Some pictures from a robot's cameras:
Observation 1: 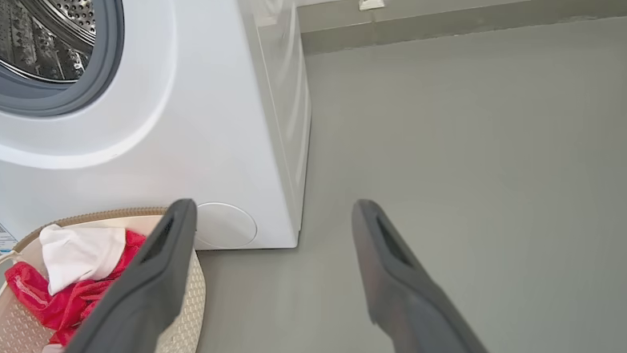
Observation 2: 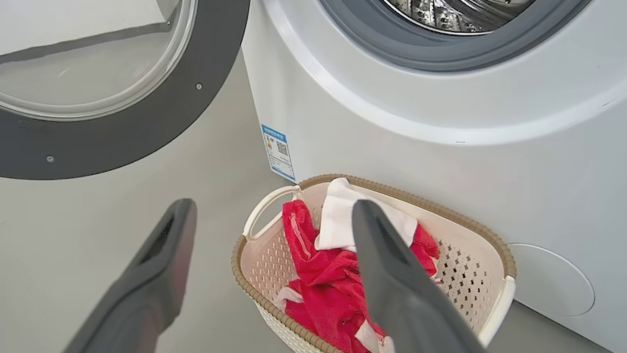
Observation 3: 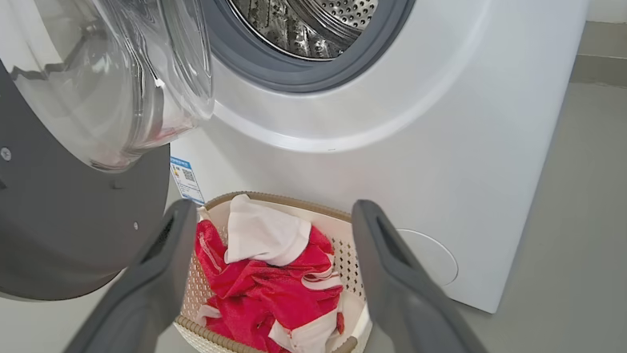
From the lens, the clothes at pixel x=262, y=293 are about 53.8 centimetres away.
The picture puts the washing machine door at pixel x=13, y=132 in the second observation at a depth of 41.3 centimetres.
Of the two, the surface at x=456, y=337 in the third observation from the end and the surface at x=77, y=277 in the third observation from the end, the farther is the surface at x=77, y=277 in the third observation from the end.
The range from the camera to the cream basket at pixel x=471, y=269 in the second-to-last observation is 52.9 centimetres.
